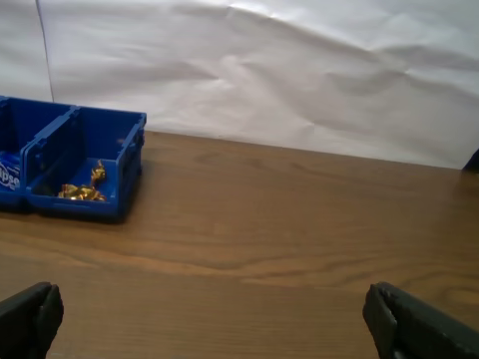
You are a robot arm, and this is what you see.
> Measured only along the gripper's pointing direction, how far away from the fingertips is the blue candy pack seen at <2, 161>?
Around 27.3 cm forward.
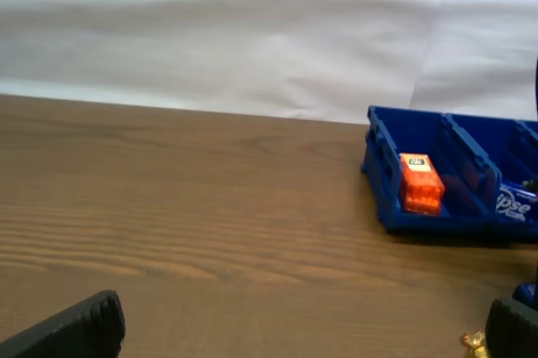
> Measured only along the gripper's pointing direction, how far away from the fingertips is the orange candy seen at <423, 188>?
Around 29.2 cm forward.
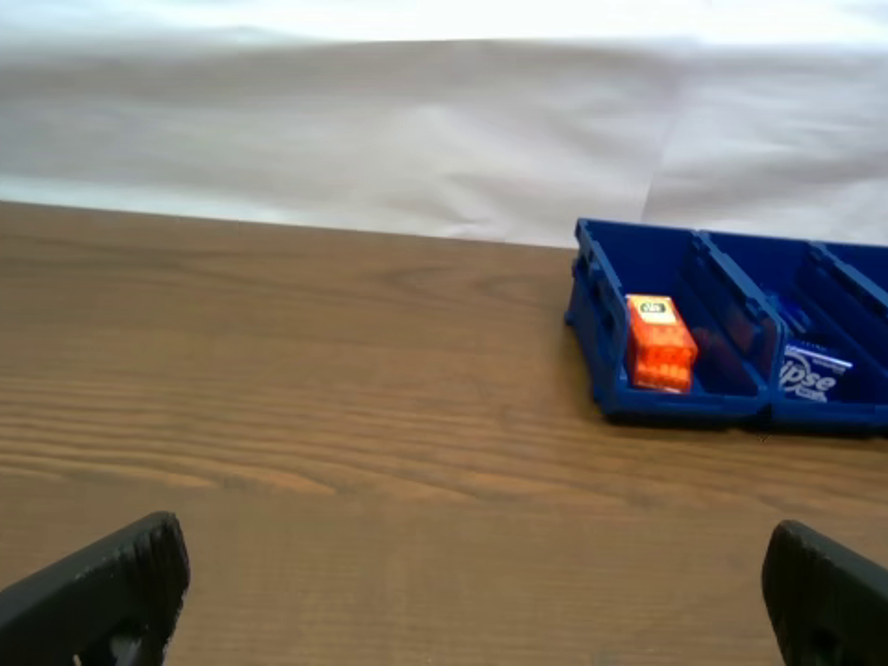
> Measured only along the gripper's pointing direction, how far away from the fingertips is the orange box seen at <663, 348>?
Around 29.2 cm forward.
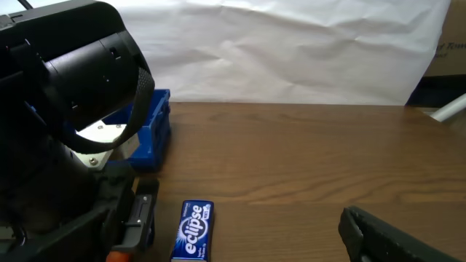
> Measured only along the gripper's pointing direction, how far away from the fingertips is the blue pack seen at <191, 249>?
Around 8.2 cm forward.
